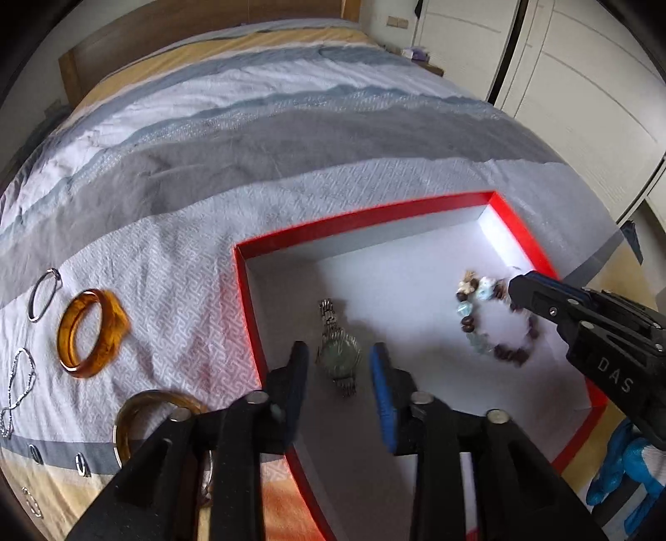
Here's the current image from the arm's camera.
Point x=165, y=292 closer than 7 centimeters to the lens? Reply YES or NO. NO
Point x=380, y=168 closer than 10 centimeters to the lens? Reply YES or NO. NO
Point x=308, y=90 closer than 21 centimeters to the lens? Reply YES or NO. NO
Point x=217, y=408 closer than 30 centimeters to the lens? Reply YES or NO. YES
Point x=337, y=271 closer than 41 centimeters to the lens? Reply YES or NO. YES
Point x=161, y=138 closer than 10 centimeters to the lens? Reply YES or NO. NO
